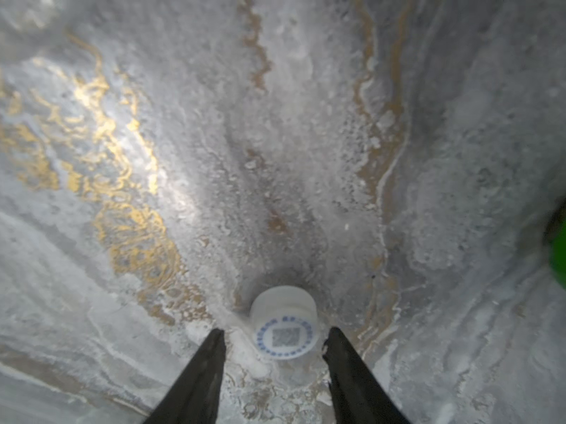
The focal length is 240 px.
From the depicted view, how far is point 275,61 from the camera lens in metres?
0.067

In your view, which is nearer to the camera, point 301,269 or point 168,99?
point 168,99

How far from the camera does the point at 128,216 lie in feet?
0.270

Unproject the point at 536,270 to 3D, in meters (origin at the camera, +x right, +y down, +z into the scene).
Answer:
(0.120, 0.026, 0.116)

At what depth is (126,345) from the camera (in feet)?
0.360

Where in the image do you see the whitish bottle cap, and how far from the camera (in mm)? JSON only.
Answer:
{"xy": [285, 328], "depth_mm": 97}

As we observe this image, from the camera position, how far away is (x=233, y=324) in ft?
0.364

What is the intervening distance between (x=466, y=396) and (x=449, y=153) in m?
0.168

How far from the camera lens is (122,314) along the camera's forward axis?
0.101 metres

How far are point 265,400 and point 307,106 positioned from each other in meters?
0.152

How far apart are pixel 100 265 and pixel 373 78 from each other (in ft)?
0.374

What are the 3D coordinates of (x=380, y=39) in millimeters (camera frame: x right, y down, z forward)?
(28, -46, 67)

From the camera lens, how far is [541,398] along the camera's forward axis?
17.5 centimetres

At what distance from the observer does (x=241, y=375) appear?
0.128 metres

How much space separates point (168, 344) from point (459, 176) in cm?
14.1

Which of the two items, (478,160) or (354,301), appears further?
(354,301)

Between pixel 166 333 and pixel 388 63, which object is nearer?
pixel 388 63

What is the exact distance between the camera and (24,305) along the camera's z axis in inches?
3.70
